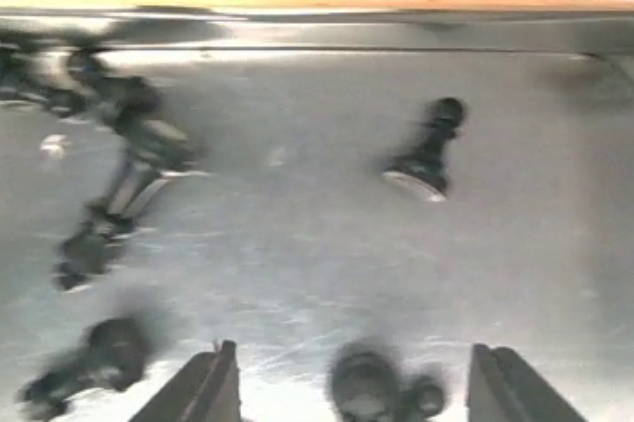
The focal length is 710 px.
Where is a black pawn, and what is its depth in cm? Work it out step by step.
Pixel: (112, 358)
Endpoints: (20, 403), (147, 339)
Size in the image = √((147 - 20)² + (403 - 339)²) = 142 px
Actual size ≈ 3.2 cm
Distance = focal length · actual size / size in the image = 710 · 3.2 / 142 = 16.0 cm
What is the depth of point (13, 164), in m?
0.177
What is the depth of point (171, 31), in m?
0.171
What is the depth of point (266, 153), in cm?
17.5
